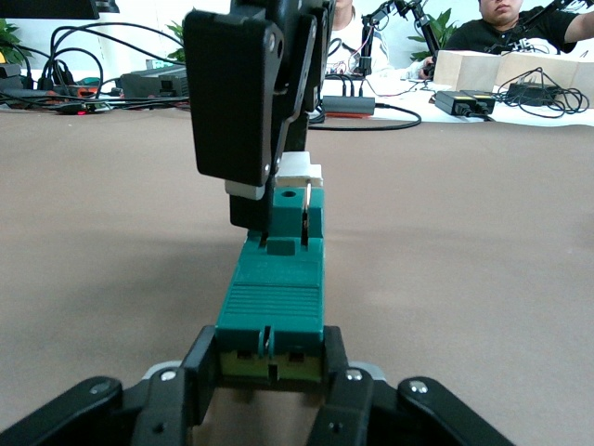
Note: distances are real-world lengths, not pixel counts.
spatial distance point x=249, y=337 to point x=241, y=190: 6.3cm
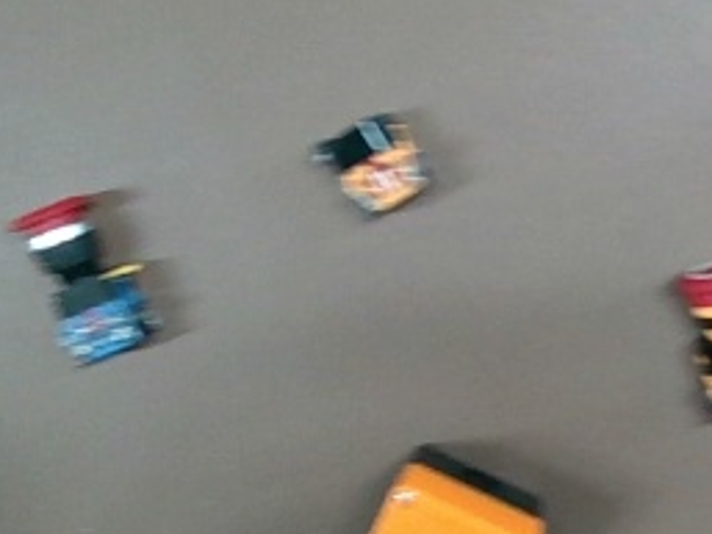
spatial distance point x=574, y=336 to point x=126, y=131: 24.3cm
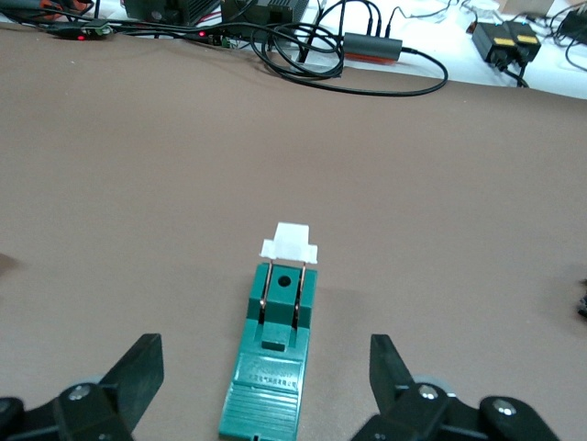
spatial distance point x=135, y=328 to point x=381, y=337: 19.1cm
